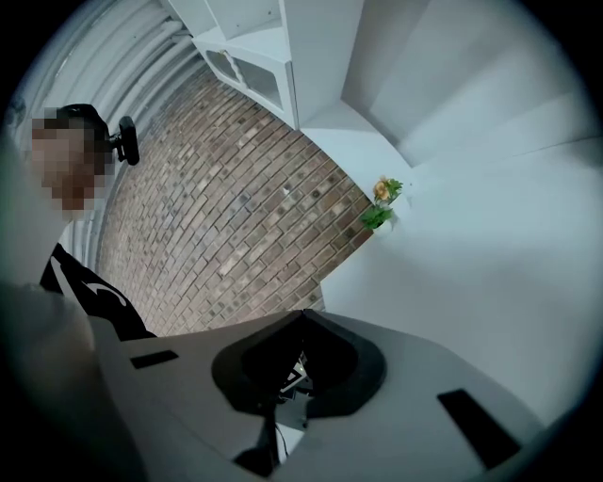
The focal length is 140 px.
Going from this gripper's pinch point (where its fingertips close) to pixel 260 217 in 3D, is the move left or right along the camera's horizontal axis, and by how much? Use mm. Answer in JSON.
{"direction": "left", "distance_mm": 190}

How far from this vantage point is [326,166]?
623mm

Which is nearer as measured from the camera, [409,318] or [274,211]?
[409,318]

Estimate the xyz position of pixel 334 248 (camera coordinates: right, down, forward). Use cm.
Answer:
(15.3, 3.9, 65.6)

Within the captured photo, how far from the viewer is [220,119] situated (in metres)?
0.610

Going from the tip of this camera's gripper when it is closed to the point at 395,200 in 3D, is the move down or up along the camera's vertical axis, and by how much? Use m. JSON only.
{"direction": "up", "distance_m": 0.176}

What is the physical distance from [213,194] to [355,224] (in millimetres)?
729

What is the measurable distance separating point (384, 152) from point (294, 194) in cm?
42.4

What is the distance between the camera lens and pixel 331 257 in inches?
26.02

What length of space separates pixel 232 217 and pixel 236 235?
9.1 centimetres

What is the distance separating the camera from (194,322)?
73.1cm

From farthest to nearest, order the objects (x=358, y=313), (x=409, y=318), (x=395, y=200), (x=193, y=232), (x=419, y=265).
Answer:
(x=193, y=232), (x=395, y=200), (x=358, y=313), (x=419, y=265), (x=409, y=318)

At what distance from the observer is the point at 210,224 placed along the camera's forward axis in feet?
2.191

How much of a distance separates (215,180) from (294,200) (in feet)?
1.432

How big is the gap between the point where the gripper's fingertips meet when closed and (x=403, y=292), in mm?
214

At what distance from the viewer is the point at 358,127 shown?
18.26 inches

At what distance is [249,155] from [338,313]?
2.488 feet

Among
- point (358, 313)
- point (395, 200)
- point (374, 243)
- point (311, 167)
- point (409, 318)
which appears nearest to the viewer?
point (409, 318)

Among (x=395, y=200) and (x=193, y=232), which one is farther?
(x=193, y=232)

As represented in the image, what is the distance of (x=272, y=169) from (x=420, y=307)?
2.336 feet

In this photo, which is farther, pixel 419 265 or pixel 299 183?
pixel 299 183

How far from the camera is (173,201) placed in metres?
0.664

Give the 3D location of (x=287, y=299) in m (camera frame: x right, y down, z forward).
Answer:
(-0.072, 0.304, 0.688)

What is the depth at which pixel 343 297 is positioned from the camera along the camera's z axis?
0.349 metres

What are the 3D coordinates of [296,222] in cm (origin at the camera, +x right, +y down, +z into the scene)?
(-2.7, -7.9, 65.3)

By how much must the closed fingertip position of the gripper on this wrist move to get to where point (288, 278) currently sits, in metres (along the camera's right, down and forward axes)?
(-0.058, 0.134, 0.571)

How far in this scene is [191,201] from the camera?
660mm
